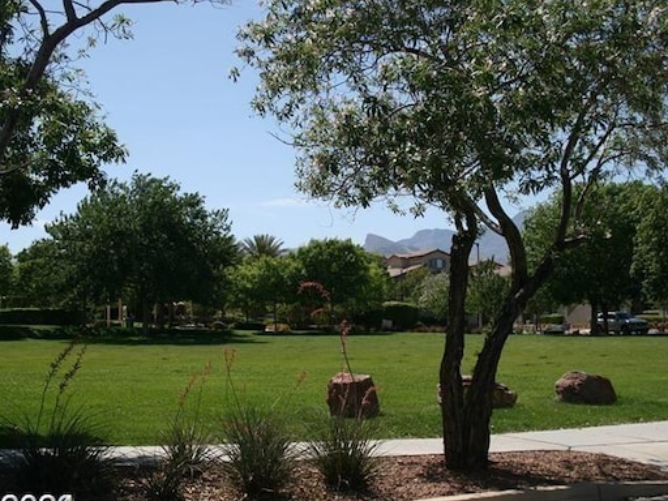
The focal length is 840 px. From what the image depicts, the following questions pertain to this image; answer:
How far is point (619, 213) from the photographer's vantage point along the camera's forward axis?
6104 centimetres

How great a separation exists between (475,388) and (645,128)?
405cm

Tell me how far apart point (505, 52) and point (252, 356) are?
24.9 meters

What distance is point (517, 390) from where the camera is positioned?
18.8 metres

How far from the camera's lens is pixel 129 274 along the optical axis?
172 feet

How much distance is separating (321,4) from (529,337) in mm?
48316

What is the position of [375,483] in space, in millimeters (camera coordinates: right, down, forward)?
(427, 2422, 8715)

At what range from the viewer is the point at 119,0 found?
27.4 ft

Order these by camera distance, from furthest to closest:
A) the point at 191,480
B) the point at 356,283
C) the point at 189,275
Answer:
the point at 356,283
the point at 189,275
the point at 191,480

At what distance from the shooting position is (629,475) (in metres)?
9.87

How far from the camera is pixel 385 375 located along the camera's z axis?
75.6ft

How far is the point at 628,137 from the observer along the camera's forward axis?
11025mm

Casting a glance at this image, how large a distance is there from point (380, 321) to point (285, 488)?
2701 inches

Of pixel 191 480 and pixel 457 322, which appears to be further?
pixel 457 322

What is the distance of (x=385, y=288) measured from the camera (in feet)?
247

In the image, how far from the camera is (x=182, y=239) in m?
53.9

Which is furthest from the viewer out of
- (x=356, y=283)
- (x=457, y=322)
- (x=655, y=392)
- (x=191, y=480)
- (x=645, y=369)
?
(x=356, y=283)

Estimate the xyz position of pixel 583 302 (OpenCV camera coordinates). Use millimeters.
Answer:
(20804, 4293, 69824)

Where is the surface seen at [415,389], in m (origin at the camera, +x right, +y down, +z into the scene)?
(1.83, 3.12, 18.83)

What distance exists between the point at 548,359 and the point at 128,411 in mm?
20006

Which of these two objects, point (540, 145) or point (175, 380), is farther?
point (175, 380)

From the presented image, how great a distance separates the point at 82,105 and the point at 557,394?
12025mm
